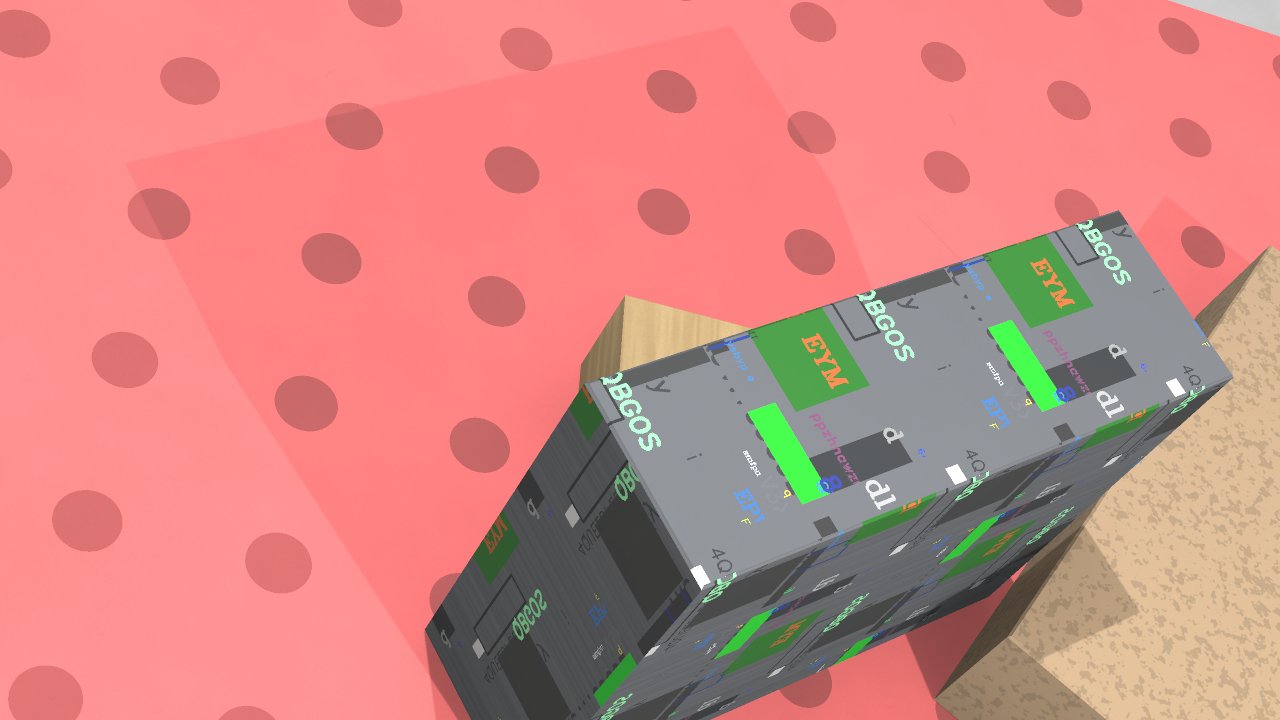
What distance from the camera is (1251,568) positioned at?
2.267 ft

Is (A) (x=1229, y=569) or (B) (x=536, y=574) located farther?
(A) (x=1229, y=569)

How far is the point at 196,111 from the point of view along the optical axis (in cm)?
70.0

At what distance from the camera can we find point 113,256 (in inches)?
26.00

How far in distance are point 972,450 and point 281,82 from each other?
292mm

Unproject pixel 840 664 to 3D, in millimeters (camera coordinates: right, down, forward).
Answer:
(63, 96, 676)

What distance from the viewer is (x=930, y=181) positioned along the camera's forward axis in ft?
2.635

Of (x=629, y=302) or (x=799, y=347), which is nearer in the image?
(x=799, y=347)

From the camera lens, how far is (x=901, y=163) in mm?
803

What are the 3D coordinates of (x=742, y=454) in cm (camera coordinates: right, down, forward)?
(2.5, 2.3, 52.2)

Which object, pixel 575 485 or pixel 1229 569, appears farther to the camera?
pixel 1229 569

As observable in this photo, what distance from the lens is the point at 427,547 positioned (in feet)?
2.119

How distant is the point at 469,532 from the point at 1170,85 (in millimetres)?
391

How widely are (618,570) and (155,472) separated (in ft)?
0.559

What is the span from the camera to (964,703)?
0.674m

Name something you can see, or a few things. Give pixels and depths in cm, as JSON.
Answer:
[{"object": "box", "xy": [820, 482], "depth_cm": 52.6}]

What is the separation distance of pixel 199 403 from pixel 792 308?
21.5 cm

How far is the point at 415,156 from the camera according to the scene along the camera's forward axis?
2.371 feet
